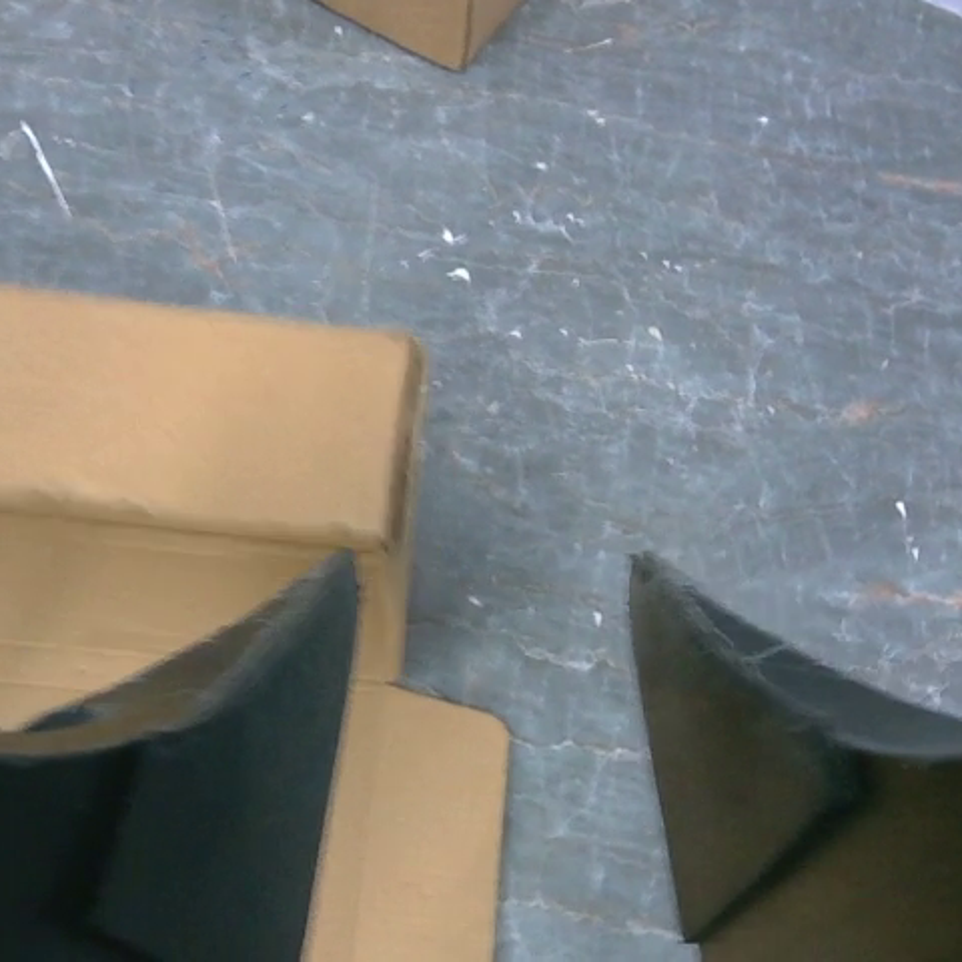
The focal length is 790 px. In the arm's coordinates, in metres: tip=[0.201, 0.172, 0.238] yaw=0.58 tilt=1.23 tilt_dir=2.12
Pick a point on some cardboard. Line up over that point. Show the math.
Cardboard: at (97, 475)
Where the gripper would land: (442, 683)
Offset right in the picture ≈ -0.091 m
Offset up in the picture ≈ 0.030 m
Picture right, in the arm's axes = (cos(yaw), sin(yaw)) = (cos(0.58), sin(0.58)) = (0.836, 0.548)
Picture up, in the arm's axes = (-sin(yaw), cos(yaw)) = (-0.548, 0.836)
Move = offset right · picture right + offset up · picture up = -0.091 · (0.836, 0.548) + 0.030 · (-0.548, 0.836) = (-0.093, -0.025) m
Goal = tip + move = (0.201, 0.172) + (-0.093, -0.025) = (0.108, 0.147) m
Distance to move = √((-0.093)² + (-0.025)²) = 0.096 m
Lined up before moving (within 0.02 m)? 0.096 ≥ 0.02, so no
